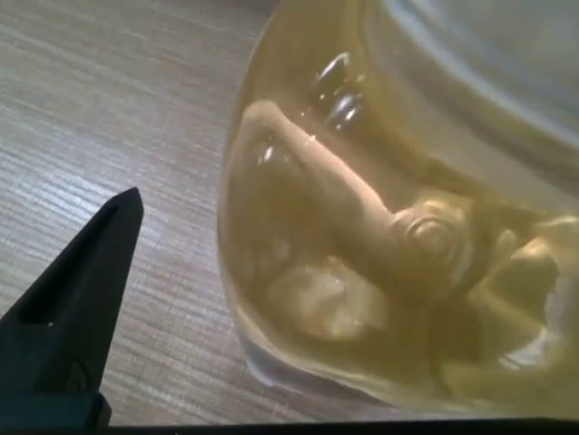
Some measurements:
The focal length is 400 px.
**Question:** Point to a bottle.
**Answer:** column 425, row 218

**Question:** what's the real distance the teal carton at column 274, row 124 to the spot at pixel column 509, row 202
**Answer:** The camera can't see the teal carton from here.

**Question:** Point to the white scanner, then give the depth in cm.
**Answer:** No white scanner in view, so I can't say.

